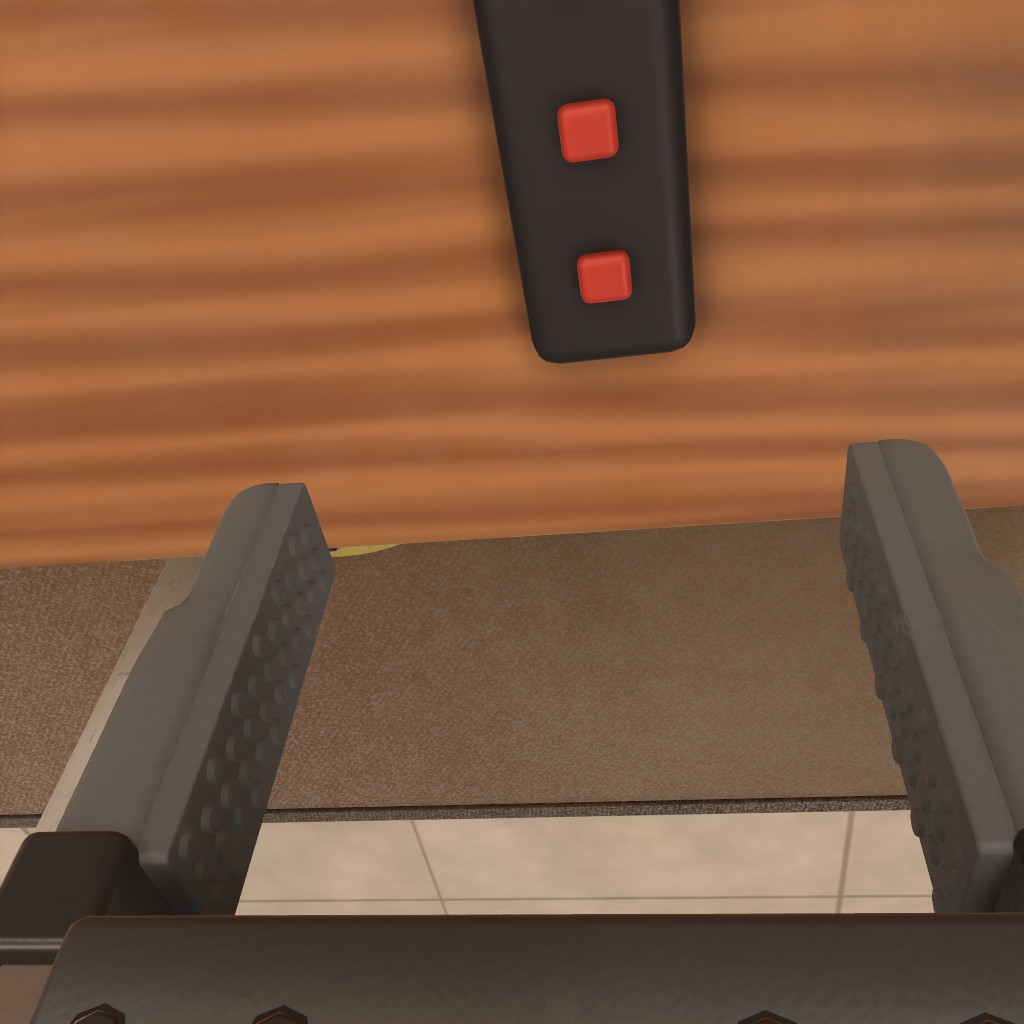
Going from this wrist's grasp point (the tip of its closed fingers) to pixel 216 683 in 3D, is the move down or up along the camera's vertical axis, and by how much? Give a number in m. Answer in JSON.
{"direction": "down", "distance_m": 0.018}

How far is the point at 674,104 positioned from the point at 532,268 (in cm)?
6.3

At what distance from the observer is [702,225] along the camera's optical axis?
310 mm

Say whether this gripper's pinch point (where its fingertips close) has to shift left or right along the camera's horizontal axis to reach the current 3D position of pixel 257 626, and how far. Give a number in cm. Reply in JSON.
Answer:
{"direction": "left", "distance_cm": 3.7}

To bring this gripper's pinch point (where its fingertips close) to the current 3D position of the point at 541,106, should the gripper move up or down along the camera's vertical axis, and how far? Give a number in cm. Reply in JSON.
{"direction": "up", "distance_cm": 11.3}

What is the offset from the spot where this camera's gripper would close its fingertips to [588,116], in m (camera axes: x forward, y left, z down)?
(0.138, -0.013, -0.108)

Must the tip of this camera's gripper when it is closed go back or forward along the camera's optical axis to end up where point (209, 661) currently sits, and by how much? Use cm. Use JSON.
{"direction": "back", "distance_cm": 2.4}

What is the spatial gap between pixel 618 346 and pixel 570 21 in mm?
100

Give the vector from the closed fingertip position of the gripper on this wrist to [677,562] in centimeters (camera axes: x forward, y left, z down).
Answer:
(87.4, -16.2, 5.2)

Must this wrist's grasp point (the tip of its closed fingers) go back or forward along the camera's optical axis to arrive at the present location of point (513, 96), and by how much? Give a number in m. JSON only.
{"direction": "forward", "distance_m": 0.142}

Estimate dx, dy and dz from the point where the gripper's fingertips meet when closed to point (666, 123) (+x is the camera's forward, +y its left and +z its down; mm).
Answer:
(145, -35, -109)

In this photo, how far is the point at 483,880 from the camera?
1478 mm

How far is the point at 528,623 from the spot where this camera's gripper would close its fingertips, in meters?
0.957

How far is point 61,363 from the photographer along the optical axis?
1.186 ft

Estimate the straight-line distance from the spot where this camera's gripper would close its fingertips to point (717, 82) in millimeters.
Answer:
203

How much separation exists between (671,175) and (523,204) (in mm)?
44

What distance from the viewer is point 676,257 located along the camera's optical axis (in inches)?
11.84

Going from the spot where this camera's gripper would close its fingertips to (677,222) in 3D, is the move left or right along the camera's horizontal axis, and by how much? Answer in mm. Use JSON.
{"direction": "right", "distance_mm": 42}

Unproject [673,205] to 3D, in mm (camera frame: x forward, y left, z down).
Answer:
(290, -48, -91)

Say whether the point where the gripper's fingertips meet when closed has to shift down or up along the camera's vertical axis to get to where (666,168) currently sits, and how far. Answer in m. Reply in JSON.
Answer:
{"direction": "up", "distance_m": 0.099}
